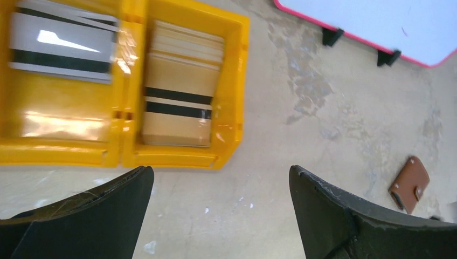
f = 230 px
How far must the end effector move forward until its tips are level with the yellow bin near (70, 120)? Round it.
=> 10 centimeters
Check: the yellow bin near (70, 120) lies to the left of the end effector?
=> yep
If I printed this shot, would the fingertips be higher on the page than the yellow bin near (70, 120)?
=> nope
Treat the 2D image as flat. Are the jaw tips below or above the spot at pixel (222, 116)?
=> below
